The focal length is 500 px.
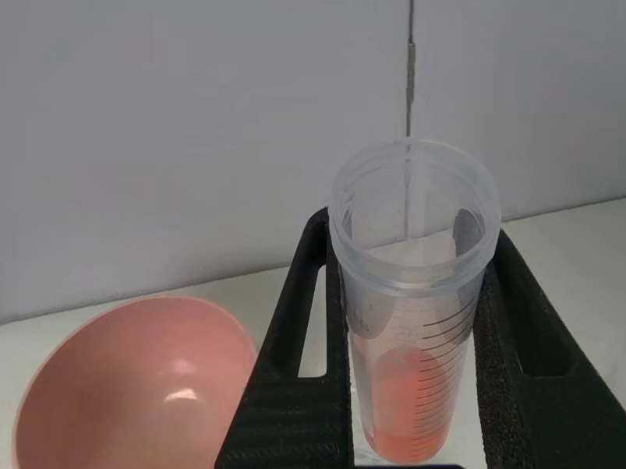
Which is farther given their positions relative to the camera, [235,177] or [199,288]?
[199,288]

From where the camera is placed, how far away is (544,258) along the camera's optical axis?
443 mm

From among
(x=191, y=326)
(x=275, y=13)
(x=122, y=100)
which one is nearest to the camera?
(x=275, y=13)

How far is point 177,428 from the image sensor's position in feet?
1.223

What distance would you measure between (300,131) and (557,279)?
0.260m

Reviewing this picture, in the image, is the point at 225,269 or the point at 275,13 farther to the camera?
the point at 225,269

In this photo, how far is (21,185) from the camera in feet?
1.187

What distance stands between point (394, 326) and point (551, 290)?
14.60 inches

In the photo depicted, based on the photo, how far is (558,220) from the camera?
47.1 cm

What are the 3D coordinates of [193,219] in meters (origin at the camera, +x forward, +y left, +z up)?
(0.411, 0.093, 0.012)

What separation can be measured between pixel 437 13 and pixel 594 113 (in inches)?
6.97

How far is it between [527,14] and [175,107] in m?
0.242

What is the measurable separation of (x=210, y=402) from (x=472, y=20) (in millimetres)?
325

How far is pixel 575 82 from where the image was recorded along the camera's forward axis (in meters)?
0.371

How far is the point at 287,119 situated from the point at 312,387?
0.982 ft

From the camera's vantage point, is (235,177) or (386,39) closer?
(386,39)

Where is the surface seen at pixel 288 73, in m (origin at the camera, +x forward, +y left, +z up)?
(0.332, 0.015, 0.105)

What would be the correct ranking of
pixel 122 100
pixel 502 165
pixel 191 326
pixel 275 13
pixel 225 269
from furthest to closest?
pixel 225 269
pixel 502 165
pixel 191 326
pixel 122 100
pixel 275 13

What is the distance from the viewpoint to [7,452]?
39.0 centimetres

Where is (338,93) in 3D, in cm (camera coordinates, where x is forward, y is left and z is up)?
(34.9, -1.9, 9.7)

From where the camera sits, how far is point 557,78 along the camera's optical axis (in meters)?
0.366

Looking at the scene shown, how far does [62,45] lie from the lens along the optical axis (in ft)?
0.979

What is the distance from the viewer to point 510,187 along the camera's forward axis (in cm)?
44.5
